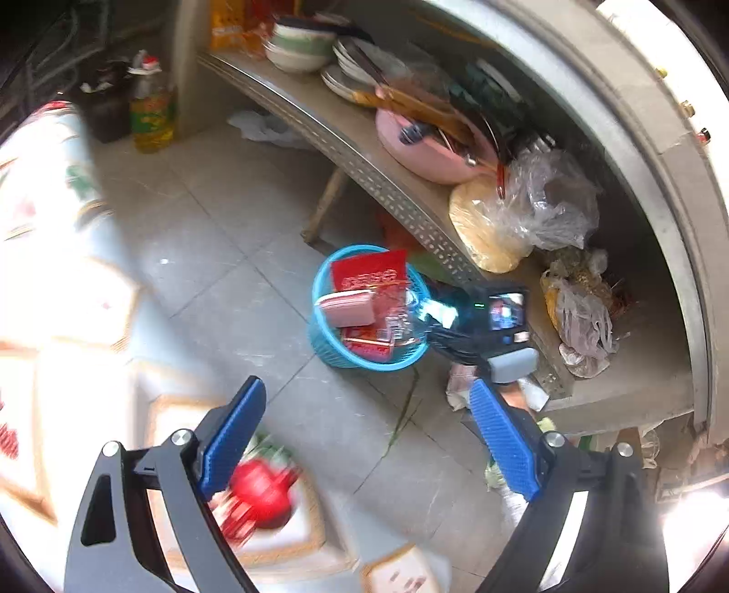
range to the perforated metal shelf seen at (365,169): 0.449 m.
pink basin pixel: (428,150)
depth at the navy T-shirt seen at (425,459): No navy T-shirt in this image.
